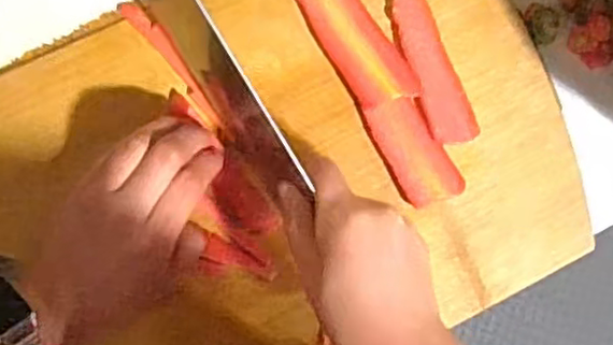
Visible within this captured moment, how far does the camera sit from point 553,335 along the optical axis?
150.8cm

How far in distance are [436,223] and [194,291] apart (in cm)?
16.8

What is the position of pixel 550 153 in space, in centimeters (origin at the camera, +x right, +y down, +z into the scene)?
(17.0, -1.3, 50.6)

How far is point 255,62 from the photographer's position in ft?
1.552

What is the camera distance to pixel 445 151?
1.627ft

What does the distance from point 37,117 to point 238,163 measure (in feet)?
0.417

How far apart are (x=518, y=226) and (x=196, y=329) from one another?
23.0cm

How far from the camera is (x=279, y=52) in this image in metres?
0.477

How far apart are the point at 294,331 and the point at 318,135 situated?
5.13 inches

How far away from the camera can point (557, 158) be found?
50.7 cm

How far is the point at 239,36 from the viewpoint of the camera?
1.535 feet

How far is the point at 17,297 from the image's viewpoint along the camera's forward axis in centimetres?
40.0

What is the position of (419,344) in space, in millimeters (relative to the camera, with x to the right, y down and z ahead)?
(55, 84, 349)

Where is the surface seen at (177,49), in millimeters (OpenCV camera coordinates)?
(-81, -77, 459)

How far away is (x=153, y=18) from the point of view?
1.495 feet

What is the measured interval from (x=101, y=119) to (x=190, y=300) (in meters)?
0.128

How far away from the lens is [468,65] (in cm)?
49.8

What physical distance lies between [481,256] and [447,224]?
33mm
